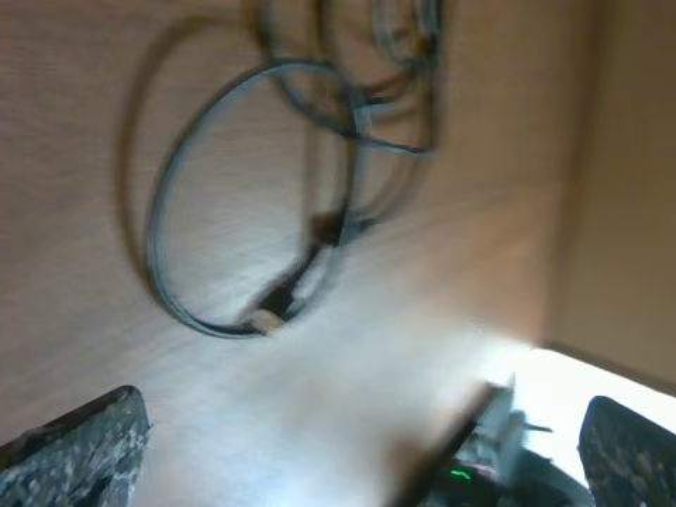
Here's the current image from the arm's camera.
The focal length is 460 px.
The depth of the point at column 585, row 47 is 0.679 m.
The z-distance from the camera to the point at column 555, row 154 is 0.696 m.
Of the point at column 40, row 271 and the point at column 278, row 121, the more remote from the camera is the point at column 278, row 121.
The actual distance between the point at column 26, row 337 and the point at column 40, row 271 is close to 0.027 m.
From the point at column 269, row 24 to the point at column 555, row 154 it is 0.594 m.
